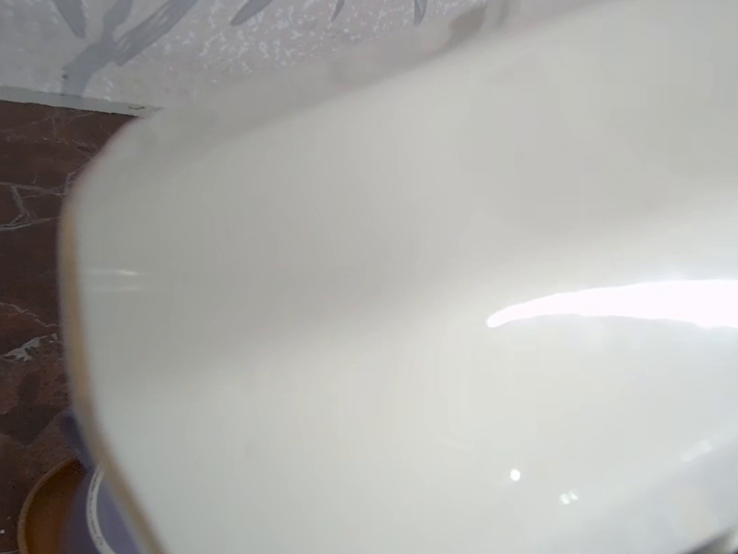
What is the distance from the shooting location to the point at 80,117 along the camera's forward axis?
462 millimetres

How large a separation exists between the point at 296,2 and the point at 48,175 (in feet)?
0.968

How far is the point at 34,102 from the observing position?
44.9cm

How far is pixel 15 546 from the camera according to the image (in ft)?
0.889

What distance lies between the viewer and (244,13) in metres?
0.515

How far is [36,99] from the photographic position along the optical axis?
0.465 m

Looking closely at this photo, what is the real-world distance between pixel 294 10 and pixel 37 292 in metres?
0.368

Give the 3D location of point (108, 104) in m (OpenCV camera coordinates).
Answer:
(-0.258, -0.161, 0.513)

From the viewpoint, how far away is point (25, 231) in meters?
0.376

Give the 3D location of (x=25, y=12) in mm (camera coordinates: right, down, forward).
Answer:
(-281, -204, 433)

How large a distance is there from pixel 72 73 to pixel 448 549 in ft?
1.836

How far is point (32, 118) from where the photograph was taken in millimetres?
437

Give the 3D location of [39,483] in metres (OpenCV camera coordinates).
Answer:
(-0.183, 0.109, 0.281)

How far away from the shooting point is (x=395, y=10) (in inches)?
23.45

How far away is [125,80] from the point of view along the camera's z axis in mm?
512
